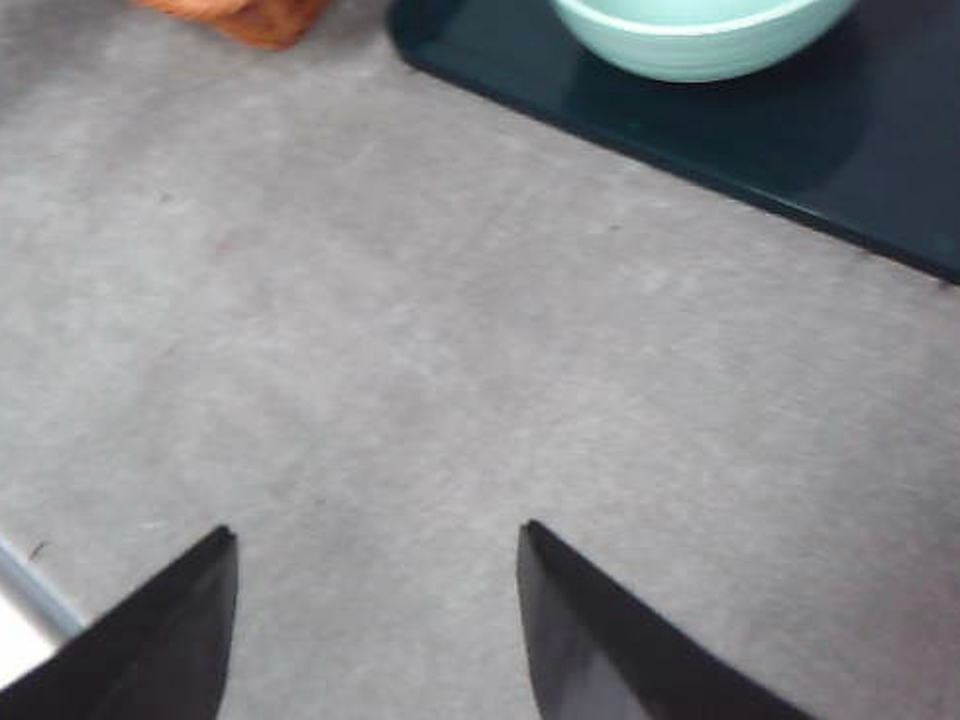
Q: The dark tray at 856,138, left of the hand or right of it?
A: I'd say right.
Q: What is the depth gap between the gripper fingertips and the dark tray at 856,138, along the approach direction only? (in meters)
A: That'd be 0.199 meters.
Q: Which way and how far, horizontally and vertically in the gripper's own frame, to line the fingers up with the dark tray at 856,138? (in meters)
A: You'd move 0.162 meters right and 0.028 meters up.
